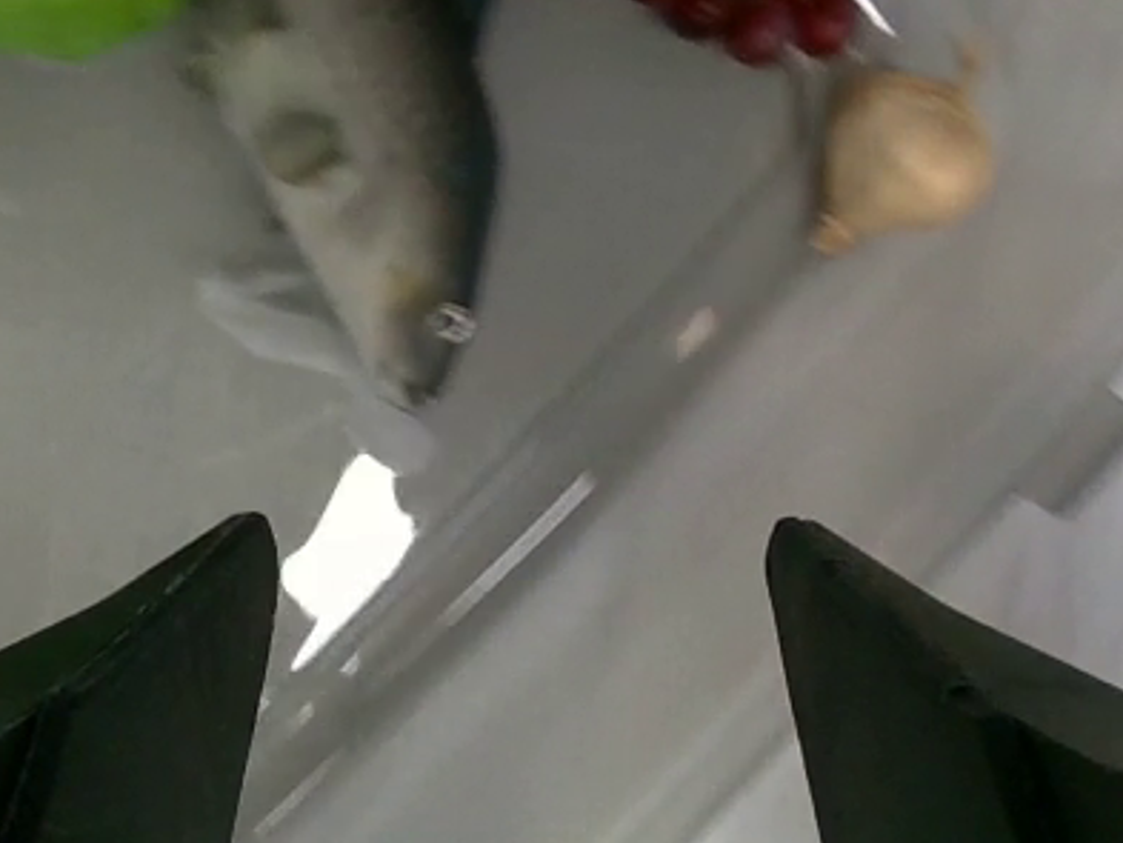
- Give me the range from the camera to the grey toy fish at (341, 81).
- approx. 24.6 cm
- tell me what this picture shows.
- a blurry view past two dark gripper fingers of a grey fish, a tan onion-like bulb, some round red things and a bit of something bright green on a grey surface.
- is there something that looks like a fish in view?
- yes, there is
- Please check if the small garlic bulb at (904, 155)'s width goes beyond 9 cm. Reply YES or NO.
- NO
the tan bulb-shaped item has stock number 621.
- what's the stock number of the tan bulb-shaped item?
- 621
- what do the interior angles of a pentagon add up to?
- the interior angles of a pentagon add up to 540 degrees.
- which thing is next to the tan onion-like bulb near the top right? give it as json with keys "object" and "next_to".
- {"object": "tan onion-like bulb", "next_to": "cluster of round red things"}
